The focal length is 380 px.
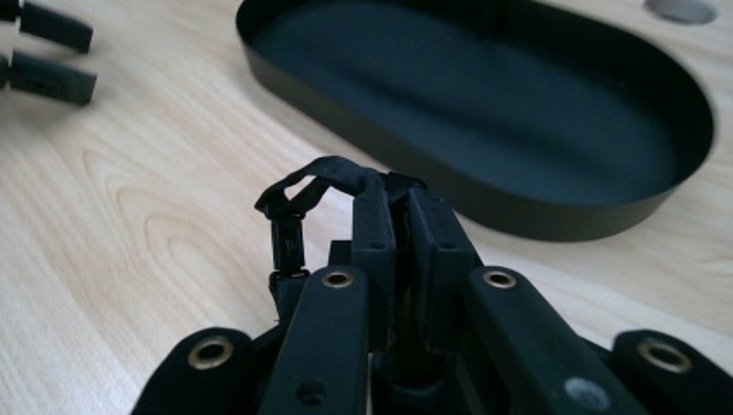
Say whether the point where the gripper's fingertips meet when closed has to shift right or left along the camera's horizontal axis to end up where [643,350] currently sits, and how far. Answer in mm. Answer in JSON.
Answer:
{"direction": "right", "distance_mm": 34}

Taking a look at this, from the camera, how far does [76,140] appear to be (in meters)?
0.231

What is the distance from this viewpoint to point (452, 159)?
203 millimetres

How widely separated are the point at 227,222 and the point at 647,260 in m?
0.197

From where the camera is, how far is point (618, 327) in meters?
0.150

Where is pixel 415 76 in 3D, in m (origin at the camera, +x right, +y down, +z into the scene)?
(0.033, -0.087, 0.249)

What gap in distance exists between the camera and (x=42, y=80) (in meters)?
0.227

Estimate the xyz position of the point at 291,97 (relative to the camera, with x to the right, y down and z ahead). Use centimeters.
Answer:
(-4.6, -6.7, 23.0)

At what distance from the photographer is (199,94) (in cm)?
25.4

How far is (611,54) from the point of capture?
0.227 metres

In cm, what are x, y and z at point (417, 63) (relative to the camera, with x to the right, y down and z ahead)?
(3.6, -9.9, 25.8)

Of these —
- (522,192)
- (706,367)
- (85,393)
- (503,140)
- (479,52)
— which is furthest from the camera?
(479,52)

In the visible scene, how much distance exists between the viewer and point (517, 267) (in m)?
0.167

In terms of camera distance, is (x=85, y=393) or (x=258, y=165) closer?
(x=85, y=393)

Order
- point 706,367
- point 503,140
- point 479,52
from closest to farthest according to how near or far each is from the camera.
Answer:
1. point 706,367
2. point 503,140
3. point 479,52

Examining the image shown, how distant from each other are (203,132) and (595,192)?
0.223m

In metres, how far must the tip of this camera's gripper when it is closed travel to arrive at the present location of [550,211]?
0.079

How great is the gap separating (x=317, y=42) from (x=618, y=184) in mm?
219

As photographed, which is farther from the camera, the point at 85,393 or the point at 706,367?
the point at 85,393

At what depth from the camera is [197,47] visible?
0.290 m

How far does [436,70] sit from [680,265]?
17.3cm

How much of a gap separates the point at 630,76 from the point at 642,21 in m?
0.100

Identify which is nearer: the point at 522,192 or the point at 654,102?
the point at 522,192

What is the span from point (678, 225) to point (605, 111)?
3.14 inches

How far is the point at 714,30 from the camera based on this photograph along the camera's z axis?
10.65 inches

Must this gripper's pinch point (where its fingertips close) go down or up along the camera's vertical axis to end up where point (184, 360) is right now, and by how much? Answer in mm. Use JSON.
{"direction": "down", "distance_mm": 17}

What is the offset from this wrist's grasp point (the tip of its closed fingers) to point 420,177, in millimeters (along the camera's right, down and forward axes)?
(18, -21, 74)
